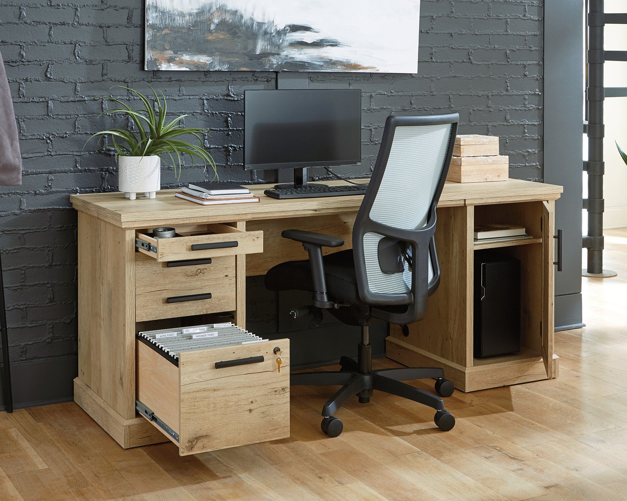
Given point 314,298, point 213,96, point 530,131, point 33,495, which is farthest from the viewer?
point 530,131

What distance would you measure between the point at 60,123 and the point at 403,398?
5.50 ft

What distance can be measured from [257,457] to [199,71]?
60.2 inches

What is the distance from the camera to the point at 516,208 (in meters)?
3.32

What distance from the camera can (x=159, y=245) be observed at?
238 centimetres

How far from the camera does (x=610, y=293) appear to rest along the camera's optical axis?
15.2 ft

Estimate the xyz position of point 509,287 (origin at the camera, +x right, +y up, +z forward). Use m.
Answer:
(0.82, -0.16, 3.21)

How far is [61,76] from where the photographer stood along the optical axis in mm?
2828

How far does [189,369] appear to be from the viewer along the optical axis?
2207 mm

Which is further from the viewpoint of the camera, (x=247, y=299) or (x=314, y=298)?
(x=247, y=299)

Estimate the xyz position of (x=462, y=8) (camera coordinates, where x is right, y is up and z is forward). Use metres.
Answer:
(0.70, 1.14, 3.59)

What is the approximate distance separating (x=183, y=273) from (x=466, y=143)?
142 centimetres

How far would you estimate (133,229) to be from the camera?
2496 mm

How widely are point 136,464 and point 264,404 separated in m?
0.47

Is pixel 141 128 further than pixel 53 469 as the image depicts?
Yes

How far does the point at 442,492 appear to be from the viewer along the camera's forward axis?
222cm

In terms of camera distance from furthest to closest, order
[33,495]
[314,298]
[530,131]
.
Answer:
[530,131]
[314,298]
[33,495]

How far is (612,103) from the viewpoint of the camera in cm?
646

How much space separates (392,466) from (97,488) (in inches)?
35.2

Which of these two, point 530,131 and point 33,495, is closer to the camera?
point 33,495

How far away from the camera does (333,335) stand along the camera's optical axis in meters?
3.46

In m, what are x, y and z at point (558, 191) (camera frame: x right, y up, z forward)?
(1.01, 0.24, 3.14)

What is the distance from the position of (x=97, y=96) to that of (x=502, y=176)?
1733 mm
